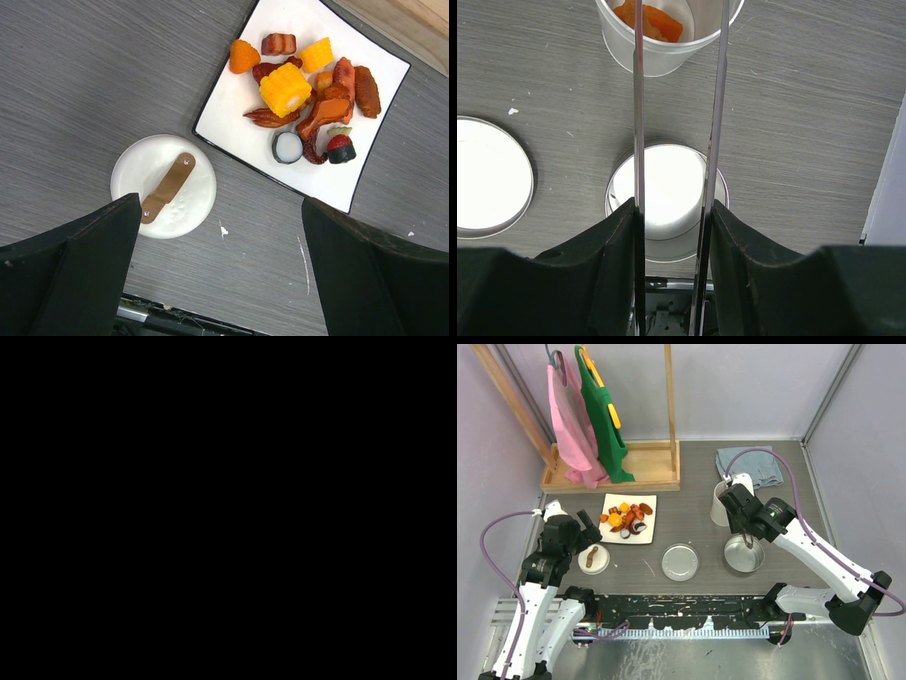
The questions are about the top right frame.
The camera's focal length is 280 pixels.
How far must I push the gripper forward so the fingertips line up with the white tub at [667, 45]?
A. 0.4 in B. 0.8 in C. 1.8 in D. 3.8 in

D

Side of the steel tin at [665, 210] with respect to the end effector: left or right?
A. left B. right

A

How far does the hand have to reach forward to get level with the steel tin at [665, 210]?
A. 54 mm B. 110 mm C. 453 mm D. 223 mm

B

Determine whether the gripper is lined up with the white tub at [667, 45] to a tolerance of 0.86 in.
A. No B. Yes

A

